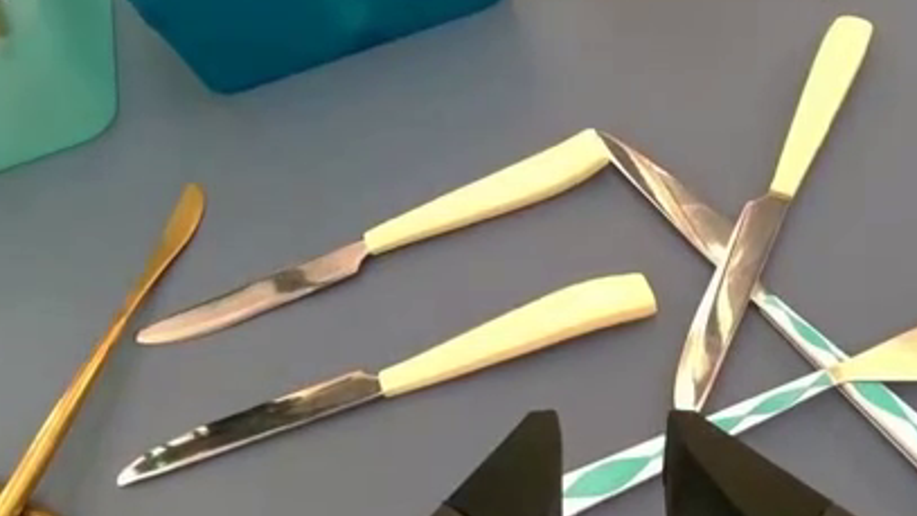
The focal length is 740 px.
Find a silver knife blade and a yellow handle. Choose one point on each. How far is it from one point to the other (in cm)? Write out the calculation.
Silver knife blade: pixel (348, 390), depth ~ 28.3 cm
Yellow handle: pixel (613, 300), depth ~ 27.9 cm
Gap in the image plane ~ 10.8 cm
Depth gap = 28.3 - 27.9 = 0.4 cm
Total distance = sqrt(gap in the image plane**2 + depth gap**2) = sqrt(10.8**2 + 0.4**2) = 10.8 cm
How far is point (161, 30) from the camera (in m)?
0.335
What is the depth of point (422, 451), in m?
0.271
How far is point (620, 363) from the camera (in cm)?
27.7
